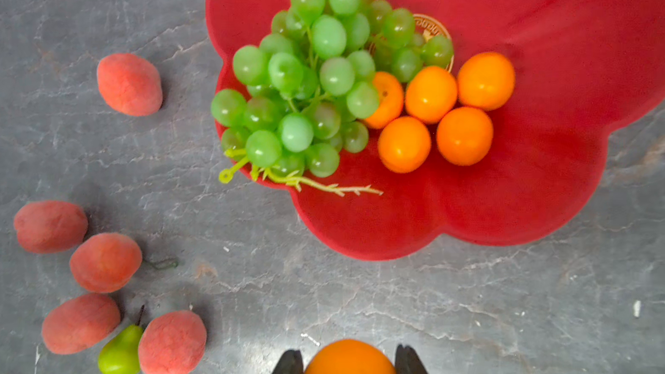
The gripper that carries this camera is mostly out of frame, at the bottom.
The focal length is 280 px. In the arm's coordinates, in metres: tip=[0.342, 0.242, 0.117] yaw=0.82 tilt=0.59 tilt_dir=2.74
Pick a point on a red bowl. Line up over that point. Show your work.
Red bowl: pixel (588, 16)
Going straight down, the gripper lands at: (343, 363)
Gap right in the picture ≈ 0.120 m
Gap up in the picture ≈ 0.147 m
Picture right, in the arm's axes = (cos(yaw), sin(yaw)) = (cos(0.82), sin(0.82)) = (0.682, 0.731)
Picture up, in the arm's axes = (-sin(yaw), cos(yaw)) = (-0.731, 0.682)
Move = gap right × picture right + gap up × picture up = 0.120 × (0.682, 0.731) + 0.147 × (-0.731, 0.682) = (-0.026, 0.188) m
Target = tip + move = (0.342, 0.242) + (-0.026, 0.188) = (0.316, 0.430) m
Distance to move = √((-0.026)² + 0.188²) = 0.190 m
Lined up before moving (within 0.02 m)? 0.190 ≥ 0.02, so no
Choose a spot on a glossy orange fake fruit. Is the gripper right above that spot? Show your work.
Glossy orange fake fruit: pixel (430, 101)
Going straight down, the gripper lands at: (343, 363)
Gap right in the picture ≈ 0.037 m
Gap up in the picture ≈ 0.113 m
Picture right, in the arm's axes = (cos(yaw), sin(yaw)) = (cos(0.82), sin(0.82)) = (0.682, 0.731)
Picture up, in the arm's axes = (-sin(yaw), cos(yaw)) = (-0.731, 0.682)
Move = gap right × picture right + gap up × picture up = 0.037 × (0.682, 0.731) + 0.113 × (-0.731, 0.682) = (-0.057, 0.104) m
Target = tip + move = (0.342, 0.242) + (-0.057, 0.104) = (0.285, 0.346) m
Distance to move = √((-0.057)² + 0.104²) = 0.119 m
Lined up (within 0.02 m)? 0.119 ≥ 0.02, so no
